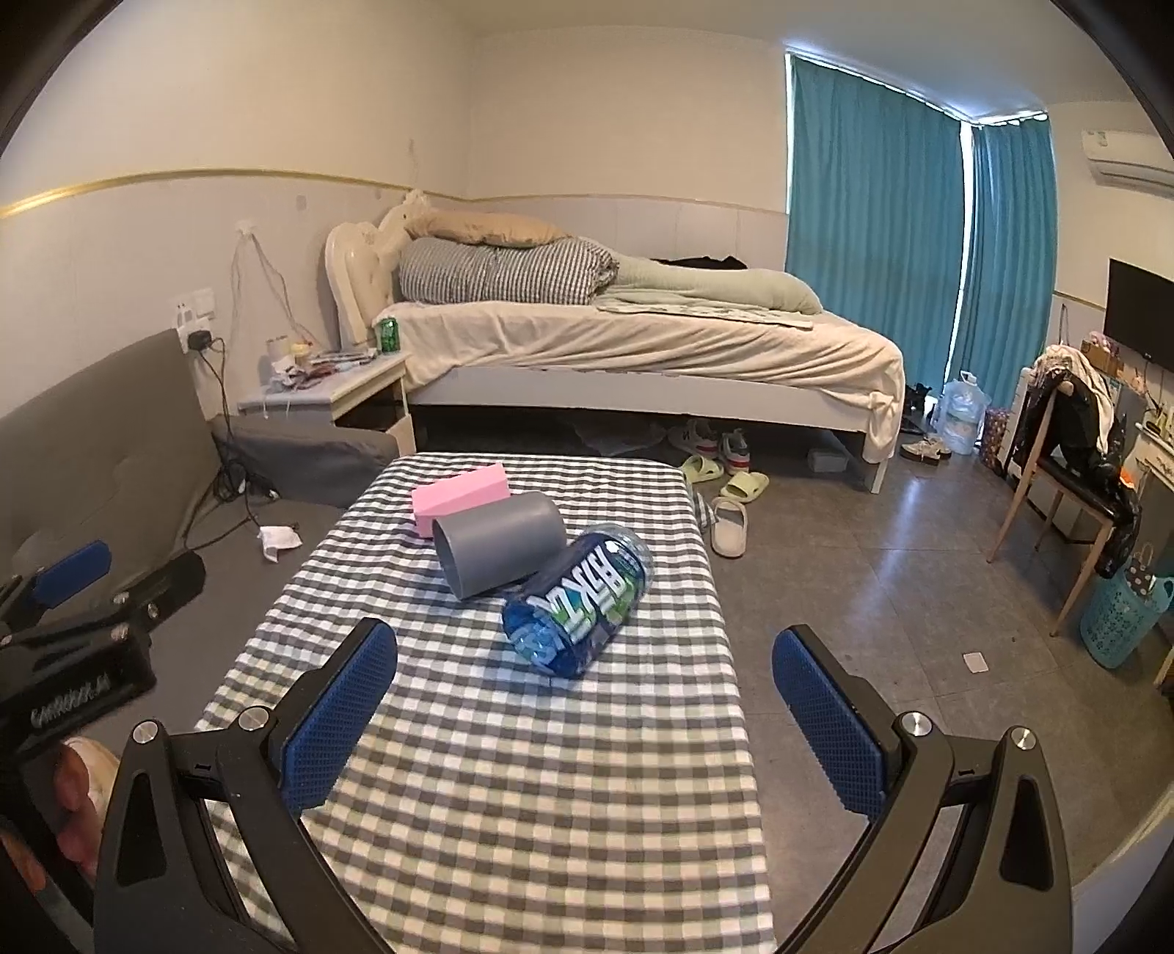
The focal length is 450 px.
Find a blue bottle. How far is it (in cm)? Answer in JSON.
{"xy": [564, 614], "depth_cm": 27.8}
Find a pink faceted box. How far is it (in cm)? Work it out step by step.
Position in the image: (483, 485)
Opposite edges: (414, 515), (507, 484)
Apparent span = √((507 - 414)² + (515 - 484)²) = 98 px
Actual span ≈ 9.6 cm
Depth = focal length · actual span / apparent span = 450 · 9.6 / 98 = 44.1 cm
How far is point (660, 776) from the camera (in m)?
0.23
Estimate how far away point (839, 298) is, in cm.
255.5
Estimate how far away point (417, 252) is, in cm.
158.9
